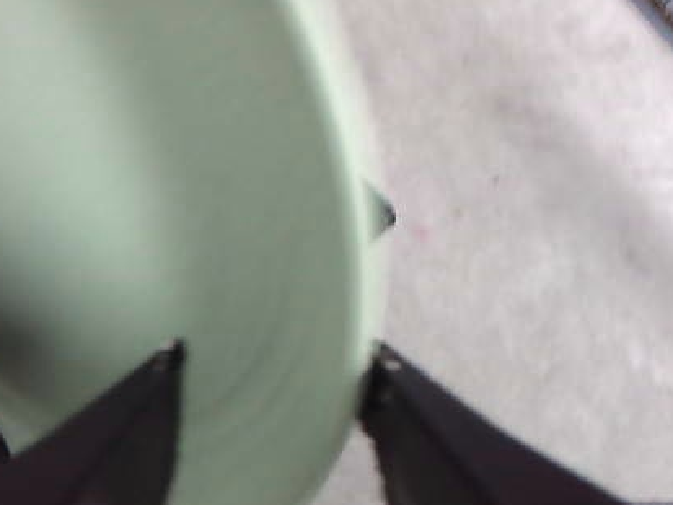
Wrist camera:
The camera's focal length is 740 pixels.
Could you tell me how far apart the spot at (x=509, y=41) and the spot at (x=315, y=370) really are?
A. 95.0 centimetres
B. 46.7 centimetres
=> B.
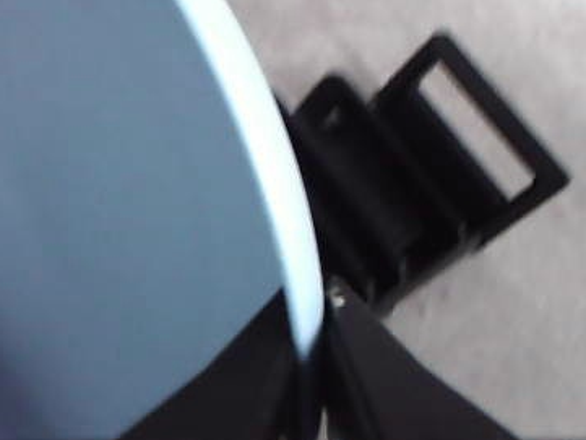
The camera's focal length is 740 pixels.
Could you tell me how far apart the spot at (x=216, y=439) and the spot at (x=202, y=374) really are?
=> 1.6 centimetres
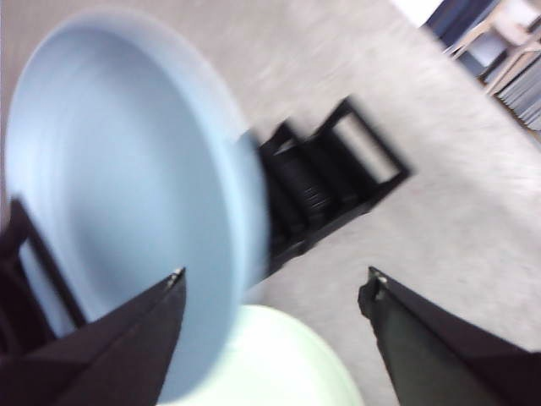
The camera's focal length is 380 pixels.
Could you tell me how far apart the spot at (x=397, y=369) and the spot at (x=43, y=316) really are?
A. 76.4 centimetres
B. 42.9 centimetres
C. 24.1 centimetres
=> C.
